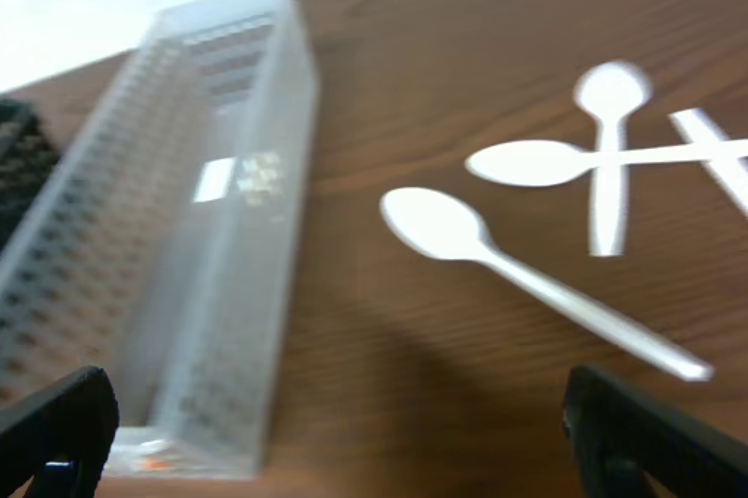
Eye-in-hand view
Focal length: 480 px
Query: Nudging the white plastic spoon near (739, 180) so it sits nearer the image's vertical centre line means moving it which way, left or right?
[1] left
[2] right
Result: [1] left
Query: Of the left or right border of the picture, which does the white plastic spoon near (739, 180) sit away from?
[1] left
[2] right
Result: [1] left
